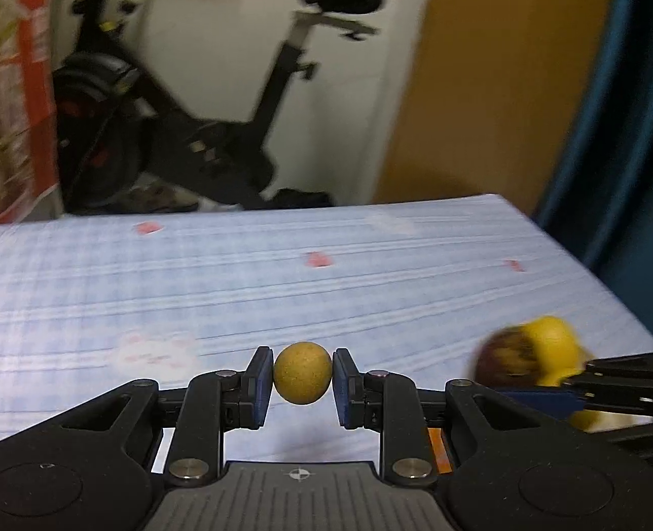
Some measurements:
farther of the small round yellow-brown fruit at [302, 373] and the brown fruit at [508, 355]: the brown fruit
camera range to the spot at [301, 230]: 42.8 cm
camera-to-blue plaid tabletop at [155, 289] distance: 30.7 cm
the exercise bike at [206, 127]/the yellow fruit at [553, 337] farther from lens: the exercise bike
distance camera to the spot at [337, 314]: 33.5 cm
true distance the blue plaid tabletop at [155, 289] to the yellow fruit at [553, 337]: 35.0 cm
